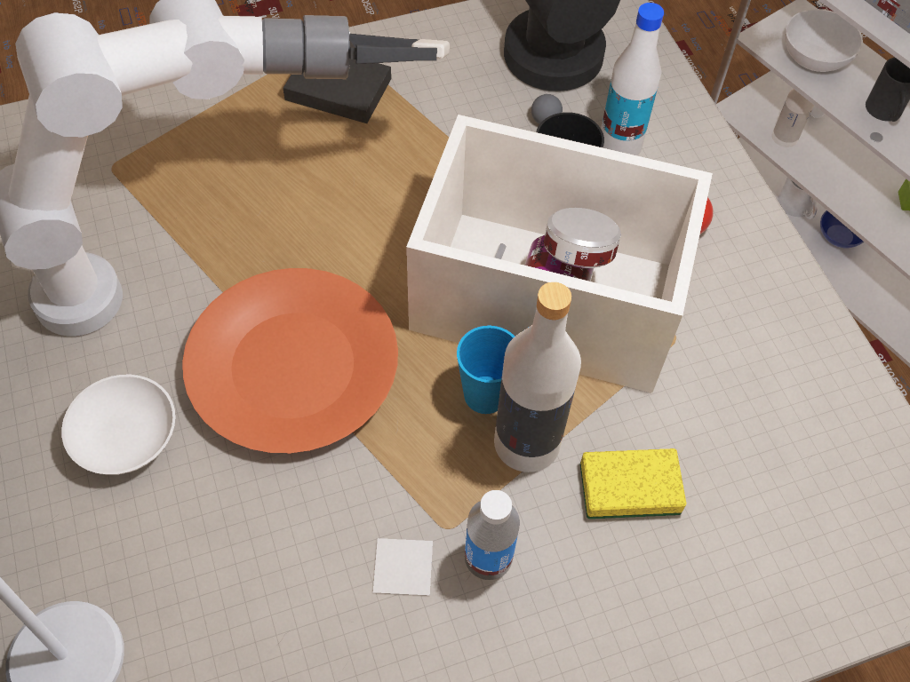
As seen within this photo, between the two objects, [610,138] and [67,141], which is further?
[610,138]

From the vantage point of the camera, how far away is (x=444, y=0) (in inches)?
113.47

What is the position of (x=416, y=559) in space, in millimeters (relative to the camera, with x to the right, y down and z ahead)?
(-41, 234, 1112)

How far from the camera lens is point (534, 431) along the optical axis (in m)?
1.080

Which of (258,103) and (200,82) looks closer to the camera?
(200,82)

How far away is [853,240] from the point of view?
2.463m

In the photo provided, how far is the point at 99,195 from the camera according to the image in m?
1.359

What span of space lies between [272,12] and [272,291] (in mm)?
1802

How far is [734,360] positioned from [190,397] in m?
0.641

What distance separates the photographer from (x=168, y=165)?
1387 millimetres

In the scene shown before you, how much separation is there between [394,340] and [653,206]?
0.346m

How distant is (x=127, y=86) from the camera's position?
103.3 cm

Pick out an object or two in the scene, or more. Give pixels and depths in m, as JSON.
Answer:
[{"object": "bottle", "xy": [491, 535], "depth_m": 1.009}, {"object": "tile", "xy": [403, 567], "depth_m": 1.108}]

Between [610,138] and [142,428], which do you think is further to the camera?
[610,138]

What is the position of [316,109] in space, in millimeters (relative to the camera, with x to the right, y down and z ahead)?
(-192, -321, 1445)

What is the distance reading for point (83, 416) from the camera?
3.863 feet

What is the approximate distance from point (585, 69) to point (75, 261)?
0.729 meters

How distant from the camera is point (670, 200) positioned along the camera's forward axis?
47.89 inches
